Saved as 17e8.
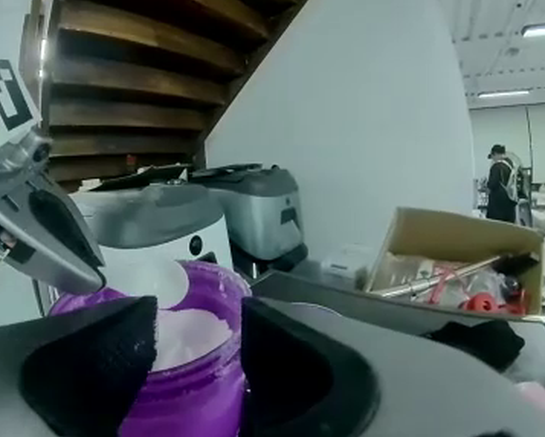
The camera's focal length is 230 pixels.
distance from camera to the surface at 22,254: 4 in
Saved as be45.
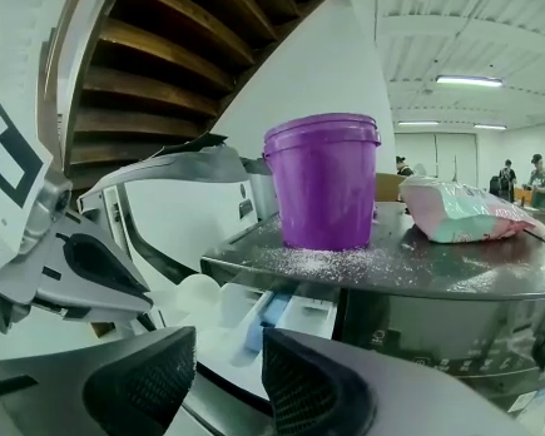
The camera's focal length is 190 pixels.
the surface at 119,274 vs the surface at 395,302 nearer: The surface at 119,274
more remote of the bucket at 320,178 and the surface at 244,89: The surface at 244,89
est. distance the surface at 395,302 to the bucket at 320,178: 6 in
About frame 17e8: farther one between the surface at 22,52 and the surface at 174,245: The surface at 22,52
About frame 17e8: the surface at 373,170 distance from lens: 51 in
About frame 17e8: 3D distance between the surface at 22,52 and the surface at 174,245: 67 in
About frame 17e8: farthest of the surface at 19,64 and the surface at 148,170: The surface at 19,64
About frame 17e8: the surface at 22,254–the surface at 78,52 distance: 49 in
